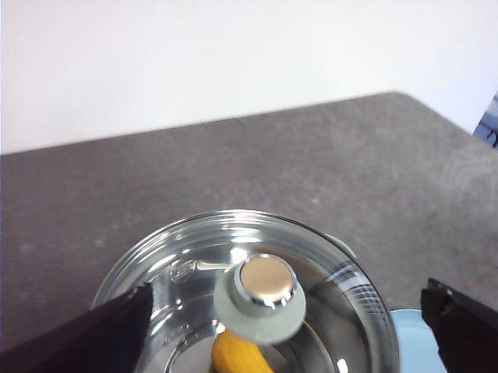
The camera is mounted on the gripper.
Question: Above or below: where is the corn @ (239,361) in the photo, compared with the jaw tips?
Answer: below

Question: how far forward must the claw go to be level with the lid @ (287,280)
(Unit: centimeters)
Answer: 14.1 centimeters

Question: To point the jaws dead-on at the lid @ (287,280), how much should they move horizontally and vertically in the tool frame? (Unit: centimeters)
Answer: left: 0.1 centimeters, down: 7.7 centimeters

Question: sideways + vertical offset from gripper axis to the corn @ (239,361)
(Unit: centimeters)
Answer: left: 4.4 centimeters, down: 17.5 centimeters

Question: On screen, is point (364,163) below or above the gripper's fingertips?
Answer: above

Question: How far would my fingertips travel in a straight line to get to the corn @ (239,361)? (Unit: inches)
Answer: 9.8 inches

